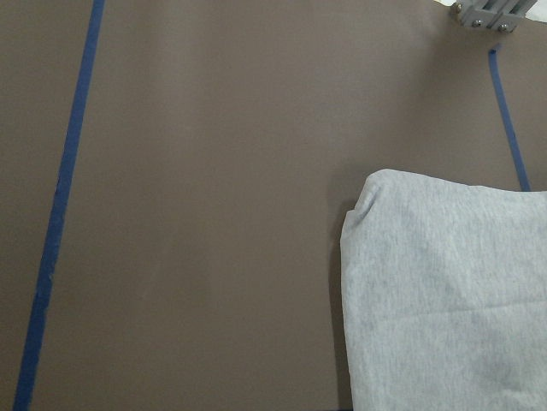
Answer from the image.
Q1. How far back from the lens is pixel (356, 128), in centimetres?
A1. about 36cm

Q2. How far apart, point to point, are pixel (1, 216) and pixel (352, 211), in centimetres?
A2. about 25cm

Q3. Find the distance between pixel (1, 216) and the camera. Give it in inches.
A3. about 11in

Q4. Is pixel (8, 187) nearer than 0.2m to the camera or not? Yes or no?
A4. no

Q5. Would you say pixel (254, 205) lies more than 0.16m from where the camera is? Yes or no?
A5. yes

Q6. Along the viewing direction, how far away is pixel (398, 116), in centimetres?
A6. about 37cm

